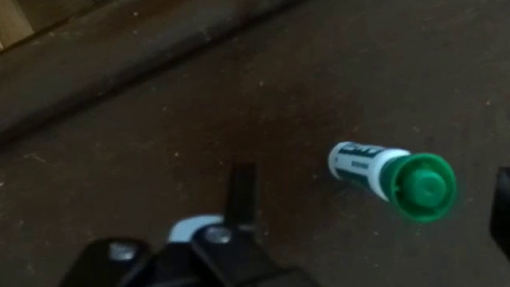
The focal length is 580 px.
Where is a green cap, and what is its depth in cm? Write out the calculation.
Location: (417, 175)
Endpoints: (409, 155), (431, 220)
Span in pixels = sqrt((431 - 409)^2 + (220 - 155)^2) = 69 px
Actual span ≈ 1.9 cm
Depth = focal length * actual span / span in pixels = 580 * 1.9 / 69 = 16.0 cm
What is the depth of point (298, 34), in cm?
27.4
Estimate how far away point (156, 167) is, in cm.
27.2
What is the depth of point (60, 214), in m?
0.270
